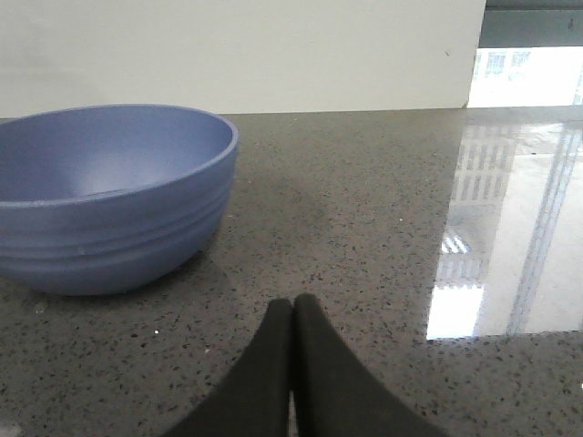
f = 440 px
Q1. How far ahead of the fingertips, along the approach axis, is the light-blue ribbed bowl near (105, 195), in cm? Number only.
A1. 6.6

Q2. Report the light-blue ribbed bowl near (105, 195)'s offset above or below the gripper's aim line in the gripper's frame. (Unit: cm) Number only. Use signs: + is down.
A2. -1.5

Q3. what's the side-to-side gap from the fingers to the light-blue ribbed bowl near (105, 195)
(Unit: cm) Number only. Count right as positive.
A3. -7.3

